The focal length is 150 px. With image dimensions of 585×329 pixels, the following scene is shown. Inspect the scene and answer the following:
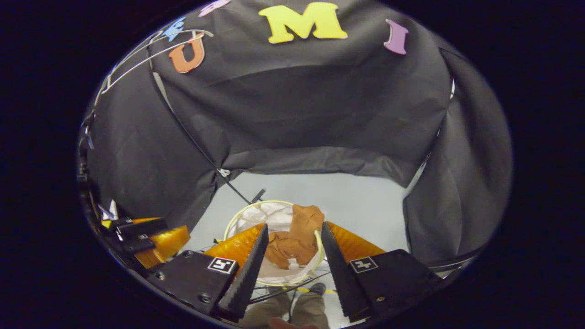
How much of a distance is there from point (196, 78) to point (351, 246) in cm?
94.3

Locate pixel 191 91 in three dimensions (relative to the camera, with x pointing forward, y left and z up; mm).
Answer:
(589, 601, 514)

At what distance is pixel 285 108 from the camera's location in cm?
72.4

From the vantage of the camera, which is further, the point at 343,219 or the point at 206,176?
the point at 206,176

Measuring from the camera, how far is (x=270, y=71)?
0.520 m

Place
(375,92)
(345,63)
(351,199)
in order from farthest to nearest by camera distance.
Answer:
(351,199)
(375,92)
(345,63)

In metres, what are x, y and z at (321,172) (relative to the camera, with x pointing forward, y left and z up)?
(1.082, -0.213, -0.035)

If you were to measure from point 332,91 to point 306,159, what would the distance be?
1.914 feet

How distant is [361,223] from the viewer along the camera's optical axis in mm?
744

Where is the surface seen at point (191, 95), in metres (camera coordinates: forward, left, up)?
(0.616, 0.617, 0.494)

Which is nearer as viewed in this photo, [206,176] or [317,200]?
[317,200]

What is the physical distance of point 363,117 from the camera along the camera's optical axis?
0.704 meters

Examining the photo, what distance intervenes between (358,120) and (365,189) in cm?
51.8

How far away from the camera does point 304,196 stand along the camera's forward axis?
1.000 m

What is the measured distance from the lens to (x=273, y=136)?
0.927 m

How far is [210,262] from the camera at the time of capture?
0.205ft

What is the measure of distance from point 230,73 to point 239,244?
0.776 metres

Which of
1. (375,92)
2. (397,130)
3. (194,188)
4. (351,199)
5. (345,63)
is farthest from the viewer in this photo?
(194,188)

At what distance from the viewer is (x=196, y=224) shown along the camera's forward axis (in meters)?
1.008

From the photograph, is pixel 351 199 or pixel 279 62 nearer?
pixel 279 62

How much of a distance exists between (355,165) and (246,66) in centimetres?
96.8

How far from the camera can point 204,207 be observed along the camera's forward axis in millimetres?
1122

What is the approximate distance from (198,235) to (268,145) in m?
1.048
